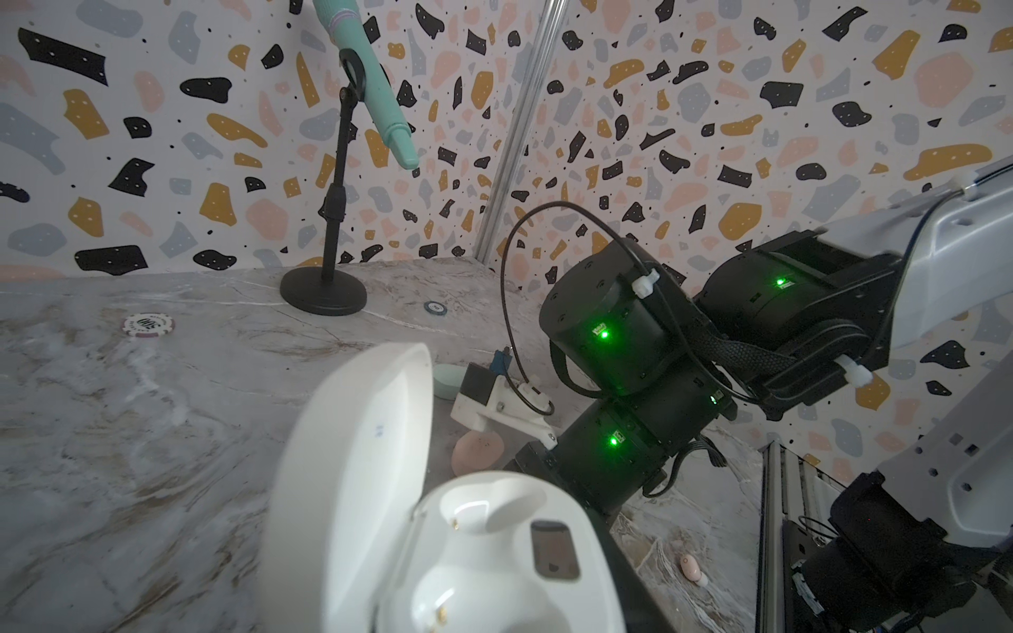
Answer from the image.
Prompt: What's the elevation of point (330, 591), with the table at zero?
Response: about 8.3 in

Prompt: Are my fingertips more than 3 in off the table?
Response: yep

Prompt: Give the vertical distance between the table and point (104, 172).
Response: about 4.0 in

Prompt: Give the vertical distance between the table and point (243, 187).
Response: about 3.9 in

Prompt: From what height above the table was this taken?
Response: about 11.1 in

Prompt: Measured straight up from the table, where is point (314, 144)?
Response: about 6.7 in

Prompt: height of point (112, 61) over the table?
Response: about 8.1 in

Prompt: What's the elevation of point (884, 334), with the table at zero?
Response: about 10.4 in

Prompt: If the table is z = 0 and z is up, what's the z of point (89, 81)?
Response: about 7.2 in

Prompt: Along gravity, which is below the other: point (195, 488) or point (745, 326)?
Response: point (195, 488)

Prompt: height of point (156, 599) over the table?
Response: about 0.0 in

